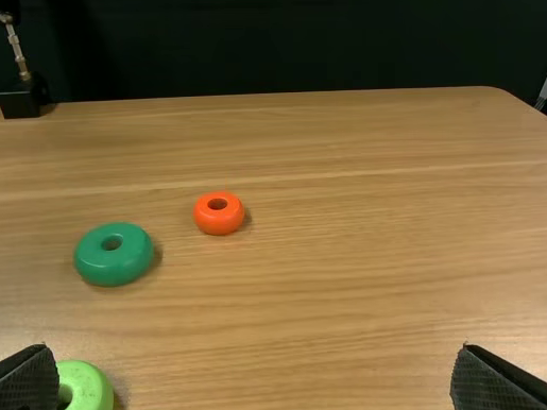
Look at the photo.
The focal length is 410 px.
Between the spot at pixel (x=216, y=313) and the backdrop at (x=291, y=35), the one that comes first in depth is the spot at pixel (x=216, y=313).
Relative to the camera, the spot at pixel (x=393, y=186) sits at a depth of 0.42 m.
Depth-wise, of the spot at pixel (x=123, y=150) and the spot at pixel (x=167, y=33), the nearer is the spot at pixel (x=123, y=150).
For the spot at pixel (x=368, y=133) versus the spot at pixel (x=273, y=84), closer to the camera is the spot at pixel (x=368, y=133).
